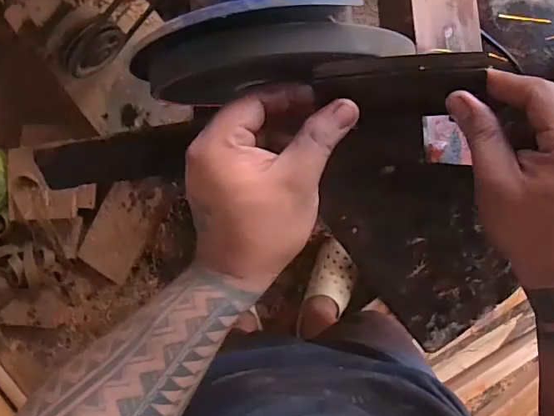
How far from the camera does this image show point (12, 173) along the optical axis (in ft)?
3.747

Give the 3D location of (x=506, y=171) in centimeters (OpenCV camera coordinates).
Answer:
(12.8, -2.3, 27.1)

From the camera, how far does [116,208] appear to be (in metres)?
1.220

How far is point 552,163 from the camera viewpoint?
0.810 ft

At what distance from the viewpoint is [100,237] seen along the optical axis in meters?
1.224

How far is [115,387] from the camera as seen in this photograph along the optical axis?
307mm

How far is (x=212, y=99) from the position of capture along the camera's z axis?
13.17 inches

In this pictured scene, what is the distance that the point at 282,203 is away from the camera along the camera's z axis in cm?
30.0

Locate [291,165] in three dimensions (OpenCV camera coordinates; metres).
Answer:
(0.008, -0.025, 0.301)

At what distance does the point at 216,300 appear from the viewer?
0.310m

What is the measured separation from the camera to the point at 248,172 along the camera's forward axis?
293 mm
